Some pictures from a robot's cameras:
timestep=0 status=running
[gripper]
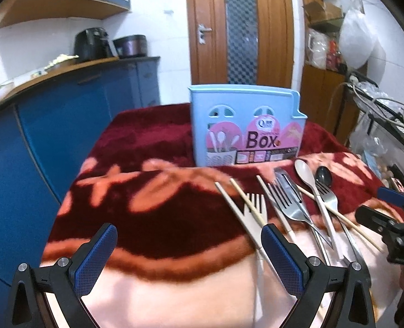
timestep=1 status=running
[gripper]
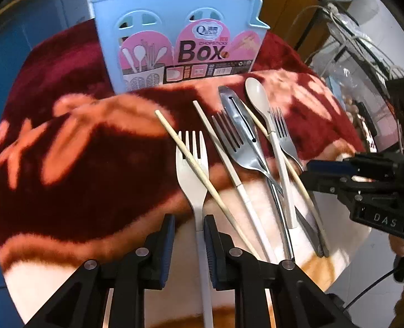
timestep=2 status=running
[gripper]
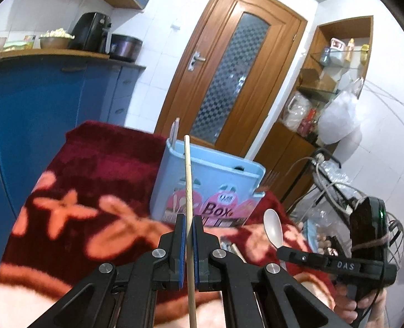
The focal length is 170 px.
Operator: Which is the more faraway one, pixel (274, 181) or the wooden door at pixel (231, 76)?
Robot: The wooden door at pixel (231, 76) is deeper.
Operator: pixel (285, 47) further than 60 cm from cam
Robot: Yep.
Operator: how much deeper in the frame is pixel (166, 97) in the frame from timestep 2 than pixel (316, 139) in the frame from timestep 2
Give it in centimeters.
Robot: Approximately 45 cm.
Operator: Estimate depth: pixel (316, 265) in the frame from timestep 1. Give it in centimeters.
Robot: Close to 12 cm.
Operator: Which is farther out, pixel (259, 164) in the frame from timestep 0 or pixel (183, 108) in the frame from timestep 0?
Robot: Pixel (183, 108) in the frame from timestep 0 is deeper.
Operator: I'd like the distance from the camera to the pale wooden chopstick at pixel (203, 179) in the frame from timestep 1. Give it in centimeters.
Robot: Roughly 13 cm from the viewpoint.
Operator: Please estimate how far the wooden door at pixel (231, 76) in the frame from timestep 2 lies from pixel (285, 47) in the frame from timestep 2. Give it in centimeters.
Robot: They're about 62 cm apart.
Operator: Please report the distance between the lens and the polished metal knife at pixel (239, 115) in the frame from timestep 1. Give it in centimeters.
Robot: About 16 cm.
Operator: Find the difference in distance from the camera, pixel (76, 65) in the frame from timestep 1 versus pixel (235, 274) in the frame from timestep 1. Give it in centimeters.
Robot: Depth difference is 9 cm.
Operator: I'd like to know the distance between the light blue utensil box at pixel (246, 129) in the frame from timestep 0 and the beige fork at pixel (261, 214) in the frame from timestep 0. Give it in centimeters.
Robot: About 11 cm.
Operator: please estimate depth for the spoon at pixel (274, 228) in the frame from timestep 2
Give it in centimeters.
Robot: It's roughly 22 cm from the lens.
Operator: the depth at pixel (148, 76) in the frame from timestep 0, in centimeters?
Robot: Pixel (148, 76) in the frame from timestep 0 sits about 114 cm away.
